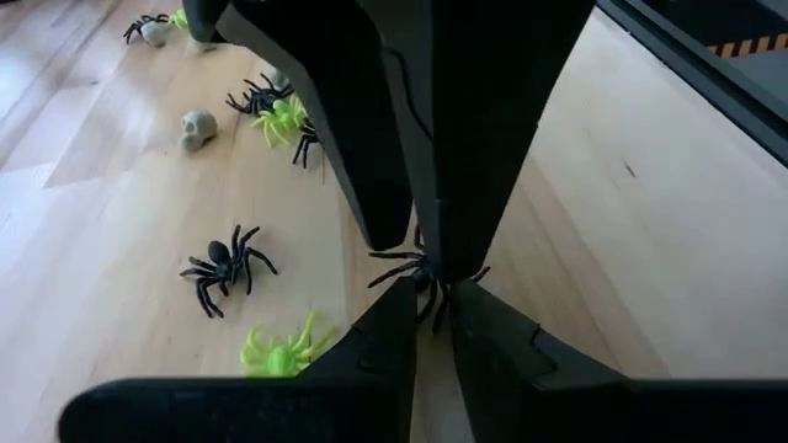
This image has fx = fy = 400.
To point my fingers straight at the small yellow-green spider at pixel [280, 358], up or down in my image?

down

how far do the fingers have to go forward to get to the pale skull at pixel [198, 122]
(in millimetres) Digits only.

79

is the black spider at pixel [219, 272] left of the jaws
Return a boolean.

true

How far laterally do the gripper fingers have to travel to be aligned with the pale skull at pixel [198, 122] in millimetres? Digits only. Use signs: + is right.

-96

How much approach distance remains between the fingertips and the black spider at pixel [219, 272] in millimetres? Digits only.

15

